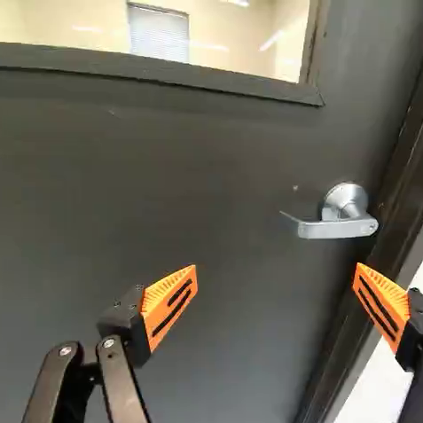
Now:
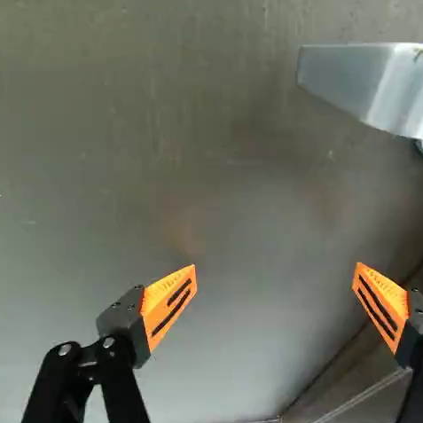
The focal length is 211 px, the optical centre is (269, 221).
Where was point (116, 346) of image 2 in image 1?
on the gripper
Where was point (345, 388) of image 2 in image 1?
[324, 354]
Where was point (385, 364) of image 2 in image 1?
[338, 325]
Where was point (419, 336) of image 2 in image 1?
on the gripper
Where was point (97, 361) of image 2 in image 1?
on the gripper
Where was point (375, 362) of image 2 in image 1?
[334, 326]
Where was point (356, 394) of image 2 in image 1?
[330, 352]
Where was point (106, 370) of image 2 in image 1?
on the gripper
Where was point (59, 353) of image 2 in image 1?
on the gripper
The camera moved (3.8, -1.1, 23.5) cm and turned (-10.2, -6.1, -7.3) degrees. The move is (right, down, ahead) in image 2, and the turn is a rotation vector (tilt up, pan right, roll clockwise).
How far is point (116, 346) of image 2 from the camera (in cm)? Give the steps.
Same point in image 1: it moves with the camera, so can't triangulate
Estimated depth ~ 10.1 cm
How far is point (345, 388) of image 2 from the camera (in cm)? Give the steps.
Same point in image 1: (324, 354)
Lens distortion: small
Corrected for the turn = (324, 354) rotated by (10.2, 6.1, 7.3) degrees = (328, 316)
Disparity in y = 316 - 388 = -72 px
Pixels from centre = 316 - 221 = 95 px
Depth = (focal length * move down - pixels from centre * move ahead) / disparity = (211 * (-1.1) - 95 * 23.5) / (-72) = (-232.1 - 2232.5) / (-72) = -2464.6 / (-72) = 34.2 cm
